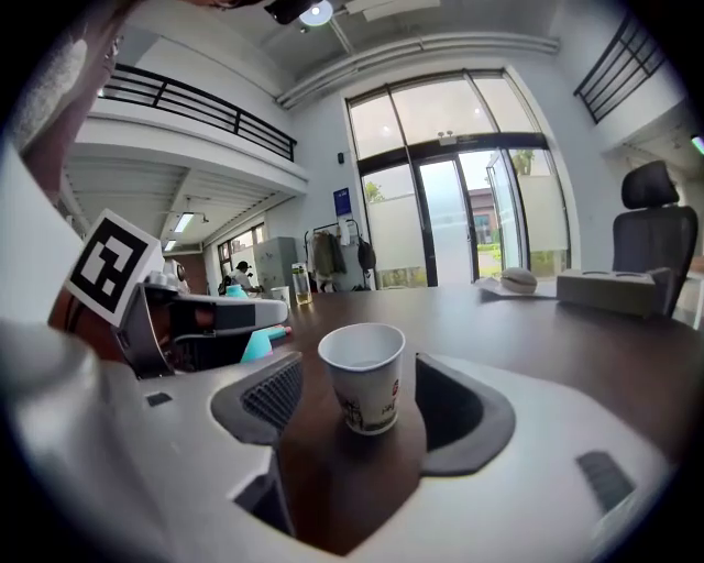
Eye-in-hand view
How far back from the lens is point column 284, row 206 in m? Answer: around 3.33 metres
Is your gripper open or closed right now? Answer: It is open.
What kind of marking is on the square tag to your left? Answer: The tag has a blocky black-and-white pattern, like a printed fiducial marker.
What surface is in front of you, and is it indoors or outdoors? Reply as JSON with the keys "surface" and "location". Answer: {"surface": "dark brown tabletop", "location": "indoors"}
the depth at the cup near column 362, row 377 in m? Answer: around 0.10 metres
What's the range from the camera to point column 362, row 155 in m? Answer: around 2.75 metres
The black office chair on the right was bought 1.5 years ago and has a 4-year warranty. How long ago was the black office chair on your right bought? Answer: The black office chair was bought 1.5 years ago.
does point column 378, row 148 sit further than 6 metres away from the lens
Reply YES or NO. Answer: NO
